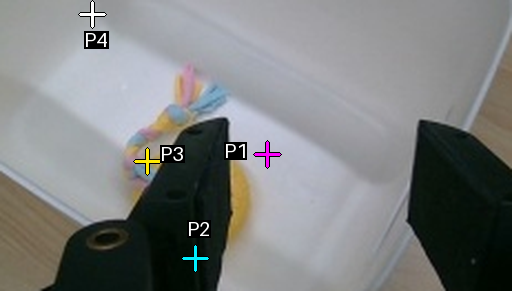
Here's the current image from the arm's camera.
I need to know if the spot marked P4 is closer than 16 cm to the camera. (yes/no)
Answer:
No.
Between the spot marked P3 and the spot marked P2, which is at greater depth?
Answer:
spot marked P3
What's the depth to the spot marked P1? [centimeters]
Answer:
31.9
